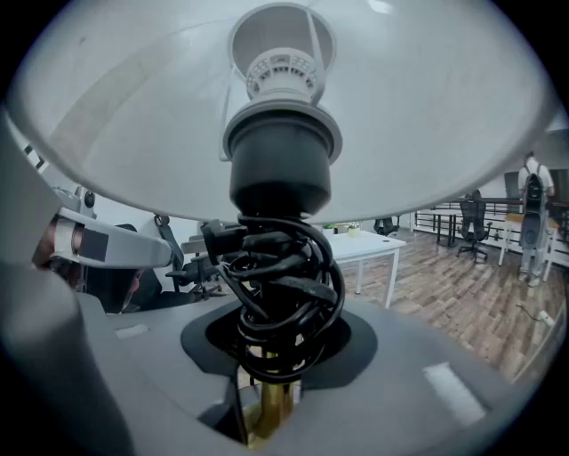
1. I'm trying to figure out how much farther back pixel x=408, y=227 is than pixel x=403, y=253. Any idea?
About 124 centimetres.
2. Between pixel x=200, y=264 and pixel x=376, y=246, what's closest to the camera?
Pixel x=376, y=246.
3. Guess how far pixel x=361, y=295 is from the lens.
About 132 centimetres.
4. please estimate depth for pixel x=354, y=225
About 116 centimetres.
